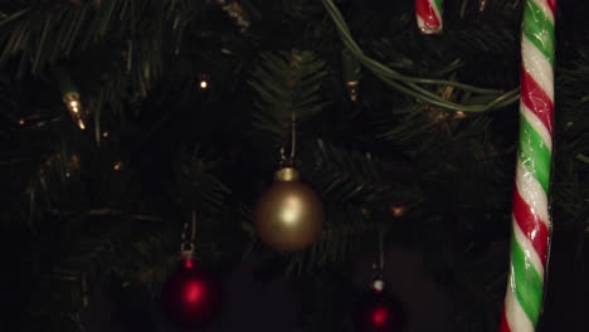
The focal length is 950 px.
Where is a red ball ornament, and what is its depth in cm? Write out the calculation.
Pixel: (190, 296)
Edges: (189, 258), (190, 327)
Size in the image = sqrt((190 - 189)^2 + (327 - 258)^2) = 69 px
Real size ≈ 3.0 cm
Distance = focal length * real size / size in the image = 950 * 3.0 / 69 = 41.3 cm
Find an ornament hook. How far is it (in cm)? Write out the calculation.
Pixel: (379, 265)
Edges: (378, 291), (381, 228)
Size in the image = sqrt((381 - 378)^2 + (291 - 228)^2) = 63 px
Real size ≈ 3.0 cm
Distance = focal length * real size / size in the image = 950 * 3.0 / 63 = 45.2 cm
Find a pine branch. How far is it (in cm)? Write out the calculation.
Pixel: (286, 91)
Edges: (269, 137), (303, 50)
Size in the image = sqrt((303 - 269)^2 + (137 - 50)^2) = 93 px
Real size ≈ 4.0 cm
Distance = focal length * real size / size in the image = 950 * 4.0 / 93 = 40.9 cm
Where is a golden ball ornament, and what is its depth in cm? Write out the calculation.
Pixel: (288, 213)
Edges: (288, 250), (290, 167)
Size in the image = sqrt((290 - 288)^2 + (250 - 167)^2) = 83 px
Real size ≈ 3.5 cm
Distance = focal length * real size / size in the image = 950 * 3.5 / 83 = 40.1 cm
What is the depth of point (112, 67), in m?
0.393
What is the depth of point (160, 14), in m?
0.378
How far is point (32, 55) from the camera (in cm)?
37.3
